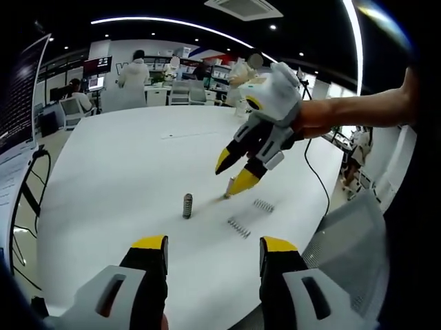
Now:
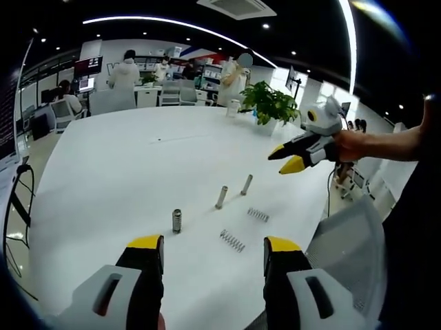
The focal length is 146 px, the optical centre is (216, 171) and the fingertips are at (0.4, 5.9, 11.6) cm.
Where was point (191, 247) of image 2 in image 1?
[200, 232]
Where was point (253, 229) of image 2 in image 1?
[259, 219]
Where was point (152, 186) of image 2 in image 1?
[163, 176]
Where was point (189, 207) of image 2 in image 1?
[199, 195]
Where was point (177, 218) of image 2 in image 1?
[188, 202]
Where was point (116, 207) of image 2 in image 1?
[127, 195]
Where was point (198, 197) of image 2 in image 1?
[207, 187]
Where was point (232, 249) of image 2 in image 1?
[239, 235]
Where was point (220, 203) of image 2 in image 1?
[228, 193]
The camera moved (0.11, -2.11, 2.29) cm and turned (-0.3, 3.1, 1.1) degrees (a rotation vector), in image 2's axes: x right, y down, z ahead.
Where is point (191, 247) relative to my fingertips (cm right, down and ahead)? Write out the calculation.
Same point in image 1: (200, 232)
Lens distortion: too large to triangulate
Estimated depth ~ 22.5 cm
Right of the camera ~ -4.3 cm
Down from the camera ~ 13.3 cm
From the fingertips = (right, down, depth) - fingertips = (-4.3, 13.3, 22.5) - (0.4, 5.9, 11.6) = (-4.7, 7.4, 10.9) cm
Is that point where the fingertips would close? no
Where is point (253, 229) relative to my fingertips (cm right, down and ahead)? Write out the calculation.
Same point in image 1: (259, 219)
Lens distortion: too large to triangulate
Estimated depth ~ 28.2 cm
Right of the camera ~ 7.8 cm
Down from the camera ~ 12.4 cm
From the fingertips = (right, down, depth) - fingertips = (7.8, 12.4, 28.2) - (0.4, 5.9, 11.6) = (7.4, 6.5, 16.6) cm
Is that point where the fingertips would close? no
